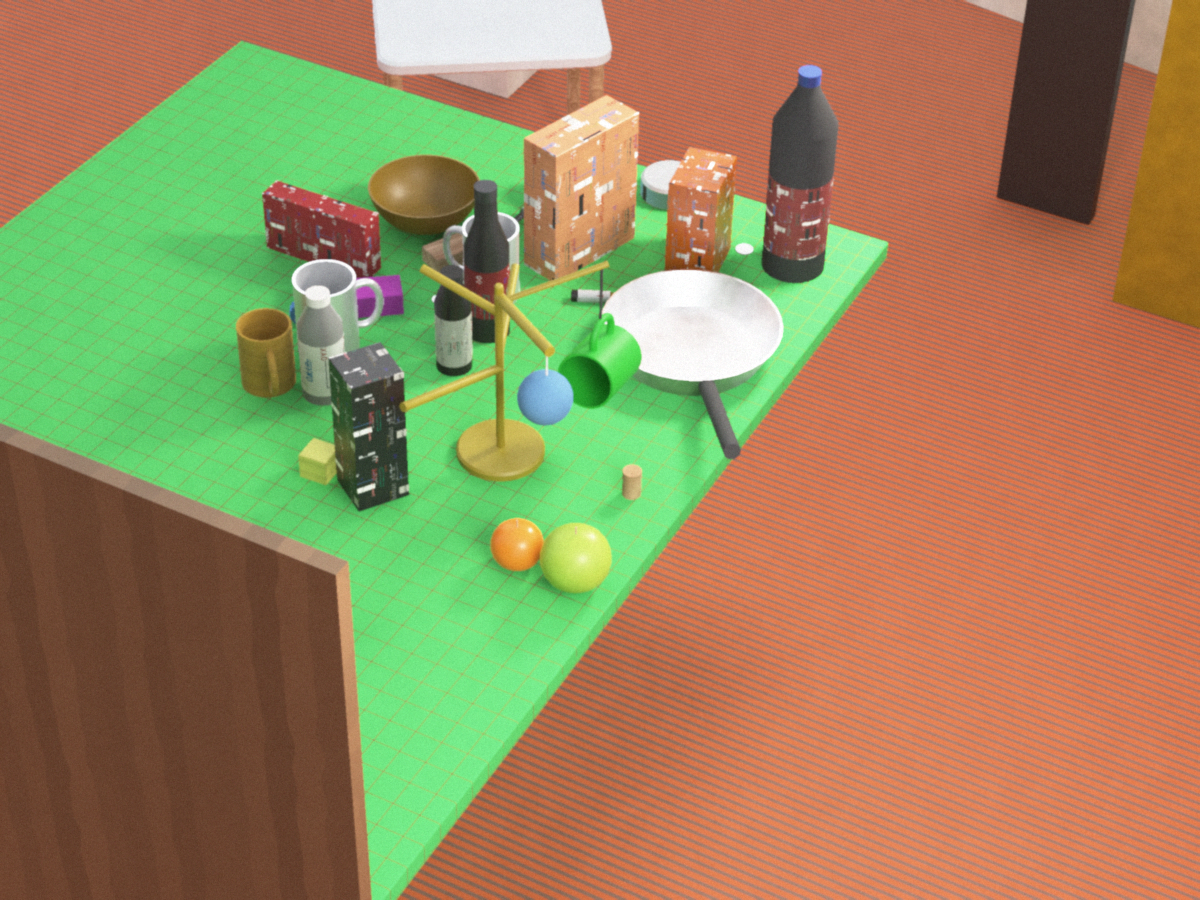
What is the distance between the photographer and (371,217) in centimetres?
317.1

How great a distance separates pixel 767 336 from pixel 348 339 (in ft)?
1.81

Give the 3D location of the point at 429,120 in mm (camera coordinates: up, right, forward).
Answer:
(496, -257, 3528)

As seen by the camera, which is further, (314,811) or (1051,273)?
(1051,273)

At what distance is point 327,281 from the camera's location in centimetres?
308.0

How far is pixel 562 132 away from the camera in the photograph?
312.9cm

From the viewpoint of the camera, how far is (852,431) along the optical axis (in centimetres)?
427.3

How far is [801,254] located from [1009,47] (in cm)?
230.6

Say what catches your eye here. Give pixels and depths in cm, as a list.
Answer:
- box [321, 228]: 319.6 cm

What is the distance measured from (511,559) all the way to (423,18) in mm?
1974

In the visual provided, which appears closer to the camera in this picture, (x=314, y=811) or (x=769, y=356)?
(x=314, y=811)

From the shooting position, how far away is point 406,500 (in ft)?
9.44

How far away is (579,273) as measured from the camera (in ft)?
9.14

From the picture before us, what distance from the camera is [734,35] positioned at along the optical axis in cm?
533.3

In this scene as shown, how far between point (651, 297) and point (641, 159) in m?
1.82

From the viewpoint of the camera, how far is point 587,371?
2.92 meters

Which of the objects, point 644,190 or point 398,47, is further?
point 398,47

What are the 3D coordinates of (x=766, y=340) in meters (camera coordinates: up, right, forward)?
(0.145, 0.220, 3.104)
